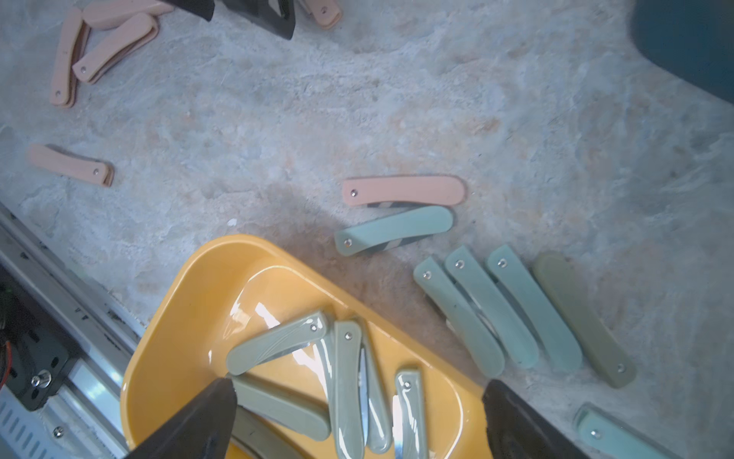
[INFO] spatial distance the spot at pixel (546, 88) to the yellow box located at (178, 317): 335 mm
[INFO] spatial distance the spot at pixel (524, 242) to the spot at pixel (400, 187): 107 mm
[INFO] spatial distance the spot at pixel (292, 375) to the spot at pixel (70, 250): 275 mm
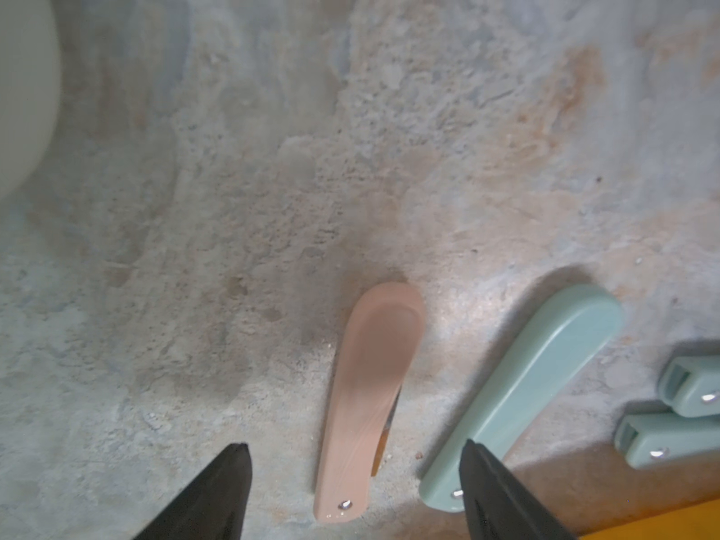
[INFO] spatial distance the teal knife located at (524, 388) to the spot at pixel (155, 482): 144 mm
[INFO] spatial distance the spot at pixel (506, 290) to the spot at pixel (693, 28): 68 mm
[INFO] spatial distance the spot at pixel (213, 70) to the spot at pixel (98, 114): 28 mm
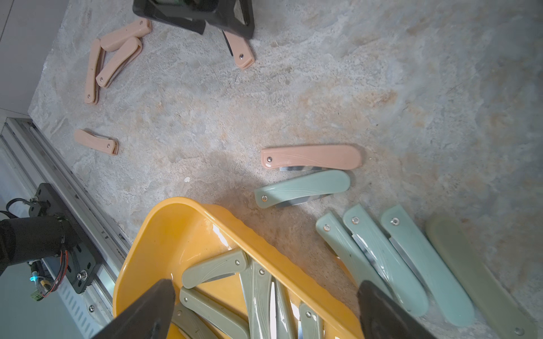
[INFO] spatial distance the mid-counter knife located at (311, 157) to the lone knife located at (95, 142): 350 mm
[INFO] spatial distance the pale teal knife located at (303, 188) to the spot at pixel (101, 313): 364 mm
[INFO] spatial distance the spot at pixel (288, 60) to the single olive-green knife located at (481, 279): 252 mm
